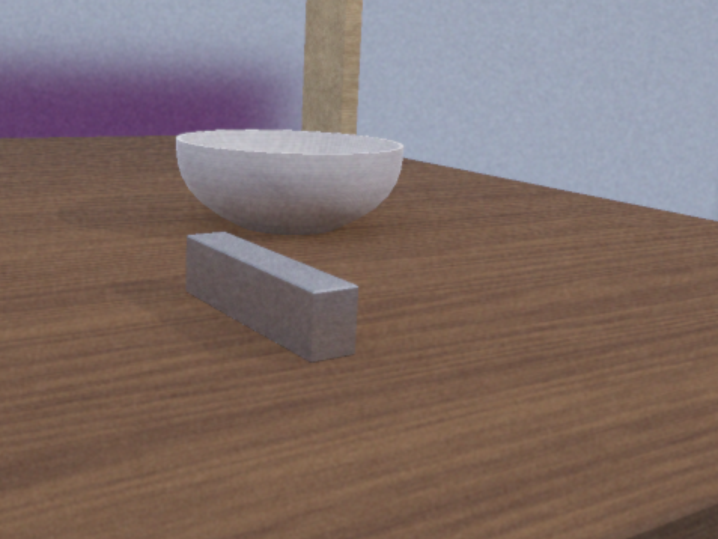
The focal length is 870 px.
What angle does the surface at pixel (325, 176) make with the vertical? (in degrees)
8°
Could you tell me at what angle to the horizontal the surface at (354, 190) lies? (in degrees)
69°
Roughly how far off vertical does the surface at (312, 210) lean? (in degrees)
41°
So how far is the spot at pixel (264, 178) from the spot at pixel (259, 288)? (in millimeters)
190mm
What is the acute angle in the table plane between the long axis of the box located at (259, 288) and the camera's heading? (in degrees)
37°
